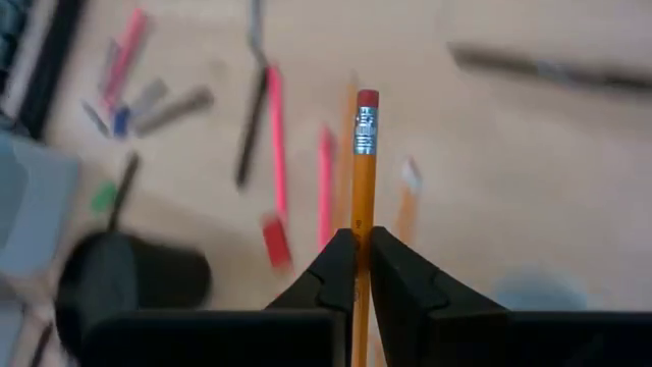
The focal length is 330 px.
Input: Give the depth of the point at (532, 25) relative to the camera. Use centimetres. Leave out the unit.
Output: 25
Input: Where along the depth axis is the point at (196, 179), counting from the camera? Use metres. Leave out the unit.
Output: 0.38
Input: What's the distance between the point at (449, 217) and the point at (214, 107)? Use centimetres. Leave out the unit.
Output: 29
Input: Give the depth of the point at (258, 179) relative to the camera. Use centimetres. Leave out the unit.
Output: 34
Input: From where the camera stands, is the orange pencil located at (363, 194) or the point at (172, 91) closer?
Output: orange pencil located at (363, 194)
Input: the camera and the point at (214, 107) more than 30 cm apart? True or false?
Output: true
